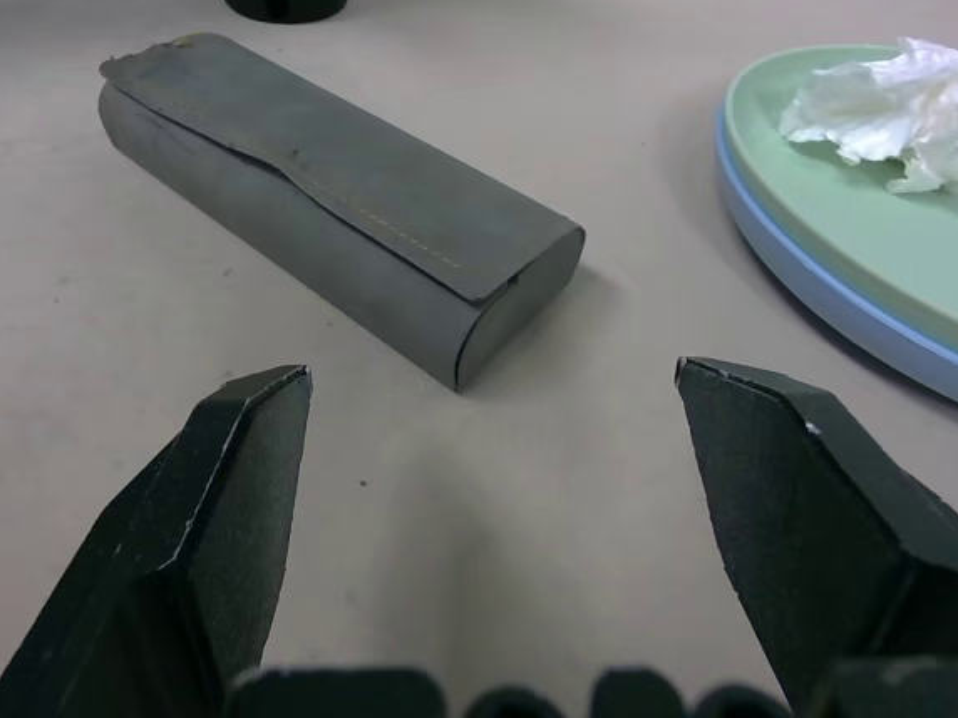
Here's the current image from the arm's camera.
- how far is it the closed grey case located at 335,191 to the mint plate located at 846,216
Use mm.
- 173 mm.
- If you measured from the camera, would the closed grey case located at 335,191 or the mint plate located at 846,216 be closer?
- The closed grey case.
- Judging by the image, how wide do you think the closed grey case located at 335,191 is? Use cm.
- 5.2 cm.
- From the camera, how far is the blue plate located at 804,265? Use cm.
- 17.3 cm.
